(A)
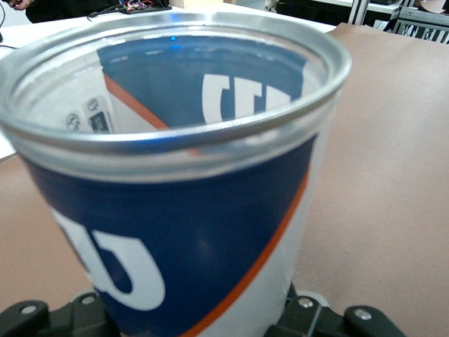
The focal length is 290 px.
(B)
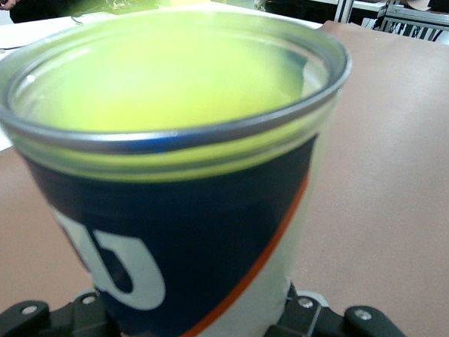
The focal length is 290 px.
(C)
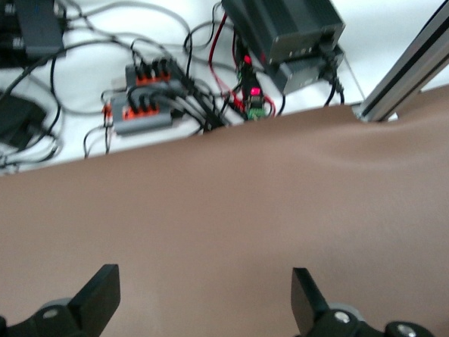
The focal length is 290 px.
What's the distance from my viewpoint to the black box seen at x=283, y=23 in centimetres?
44.9 cm.

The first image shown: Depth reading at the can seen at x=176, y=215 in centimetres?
6.0 cm.

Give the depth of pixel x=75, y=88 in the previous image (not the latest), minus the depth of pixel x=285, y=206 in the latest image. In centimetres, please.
-34.4 cm.

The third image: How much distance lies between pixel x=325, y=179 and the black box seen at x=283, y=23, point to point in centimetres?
25.3 cm.

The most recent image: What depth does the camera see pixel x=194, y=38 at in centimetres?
58.6 cm.

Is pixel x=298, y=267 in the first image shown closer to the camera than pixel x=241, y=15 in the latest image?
Yes.

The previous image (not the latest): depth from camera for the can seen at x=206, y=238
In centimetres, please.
6.5 cm.

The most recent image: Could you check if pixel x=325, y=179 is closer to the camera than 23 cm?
No.

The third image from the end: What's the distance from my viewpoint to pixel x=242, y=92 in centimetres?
12.8 cm.

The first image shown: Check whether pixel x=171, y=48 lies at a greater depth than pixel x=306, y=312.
Yes.

